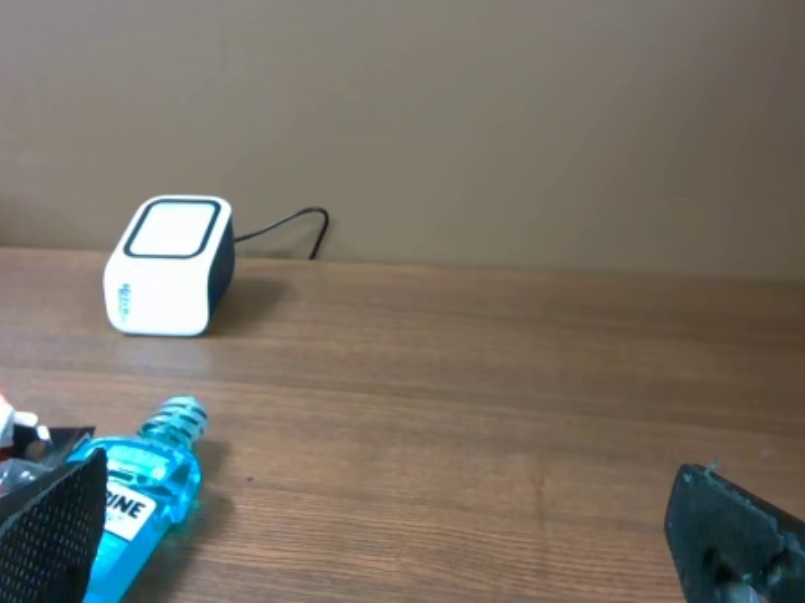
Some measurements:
If I wanted my jaws lined up with the bottle near 152,464, how far would I slide sideways? (in cm)
Left 12.3 centimeters.

Going 40 centimeters along the direction the fingers point: short of the bottle near 152,464 still? Return a boolean.
False

